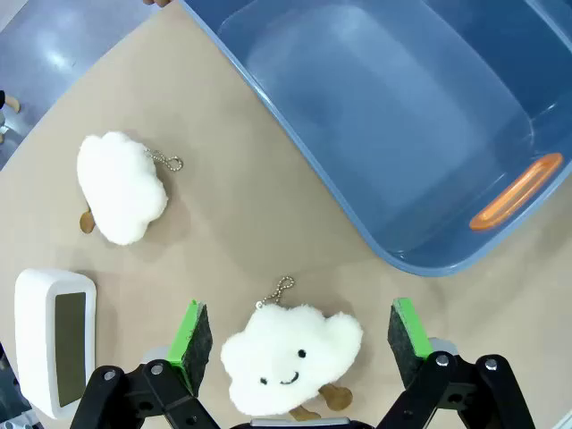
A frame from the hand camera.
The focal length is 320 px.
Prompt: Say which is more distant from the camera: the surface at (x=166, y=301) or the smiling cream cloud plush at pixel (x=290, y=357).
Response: That's the surface at (x=166, y=301).

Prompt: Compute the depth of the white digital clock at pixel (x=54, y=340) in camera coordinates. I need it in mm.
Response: Around 202mm.

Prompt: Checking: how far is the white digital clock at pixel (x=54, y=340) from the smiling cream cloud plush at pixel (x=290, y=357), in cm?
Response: Roughly 19.1cm.

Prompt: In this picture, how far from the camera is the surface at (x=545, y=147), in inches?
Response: 7.2in from the camera.

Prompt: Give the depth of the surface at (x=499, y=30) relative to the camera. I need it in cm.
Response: Looks like 18.2cm.

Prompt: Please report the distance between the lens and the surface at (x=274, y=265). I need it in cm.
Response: I'd estimate 24.0cm.

